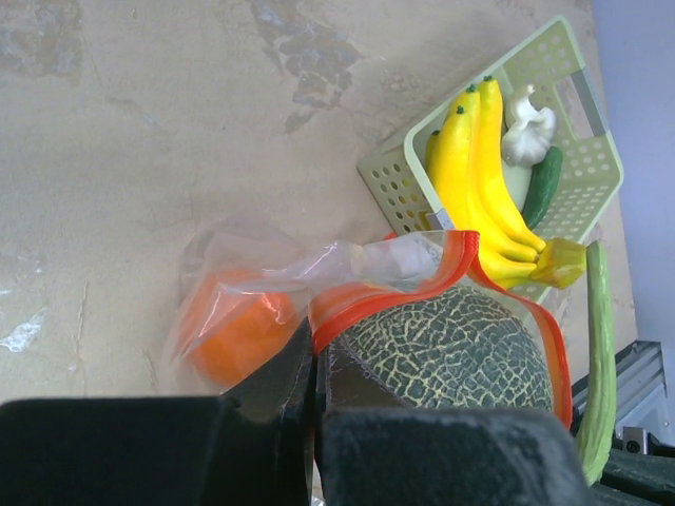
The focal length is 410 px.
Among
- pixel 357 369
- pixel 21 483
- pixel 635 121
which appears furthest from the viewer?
pixel 635 121

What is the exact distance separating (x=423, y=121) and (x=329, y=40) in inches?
5.18

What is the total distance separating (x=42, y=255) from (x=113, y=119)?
0.100 meters

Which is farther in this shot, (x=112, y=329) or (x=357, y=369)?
(x=112, y=329)

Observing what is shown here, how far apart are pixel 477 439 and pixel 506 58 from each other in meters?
0.423

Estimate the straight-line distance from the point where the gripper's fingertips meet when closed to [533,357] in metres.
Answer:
0.089

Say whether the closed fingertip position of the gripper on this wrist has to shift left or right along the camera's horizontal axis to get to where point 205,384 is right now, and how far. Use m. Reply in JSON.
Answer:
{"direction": "left", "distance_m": 0.093}

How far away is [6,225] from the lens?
0.243 metres

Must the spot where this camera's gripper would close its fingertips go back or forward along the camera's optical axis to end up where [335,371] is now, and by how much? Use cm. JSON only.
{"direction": "back", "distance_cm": 5.5}

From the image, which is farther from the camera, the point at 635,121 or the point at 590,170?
the point at 635,121

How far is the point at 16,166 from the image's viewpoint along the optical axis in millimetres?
246

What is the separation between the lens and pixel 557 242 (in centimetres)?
37.2

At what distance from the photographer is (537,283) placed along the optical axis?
40.0 cm

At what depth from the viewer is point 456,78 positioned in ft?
1.519

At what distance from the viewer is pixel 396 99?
41.3cm

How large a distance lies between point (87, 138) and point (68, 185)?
0.033 m

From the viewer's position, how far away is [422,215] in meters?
0.346

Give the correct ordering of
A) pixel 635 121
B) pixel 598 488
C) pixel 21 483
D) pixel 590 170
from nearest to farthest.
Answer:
pixel 21 483
pixel 598 488
pixel 590 170
pixel 635 121

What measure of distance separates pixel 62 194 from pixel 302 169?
17.5 centimetres

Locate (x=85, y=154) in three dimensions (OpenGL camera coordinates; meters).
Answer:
(-0.169, 0.067, -0.266)

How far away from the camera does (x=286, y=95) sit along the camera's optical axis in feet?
1.137

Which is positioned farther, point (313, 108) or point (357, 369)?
point (313, 108)

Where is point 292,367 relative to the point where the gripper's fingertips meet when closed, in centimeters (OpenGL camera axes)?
(-0.3, -0.1, 5.3)

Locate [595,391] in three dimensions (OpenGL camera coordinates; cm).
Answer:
(8.5, -4.5, -13.6)

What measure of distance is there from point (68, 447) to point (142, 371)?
0.283 meters

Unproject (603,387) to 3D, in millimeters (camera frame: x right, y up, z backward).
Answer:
(87, -43, -135)

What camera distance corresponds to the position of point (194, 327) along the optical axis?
0.961ft
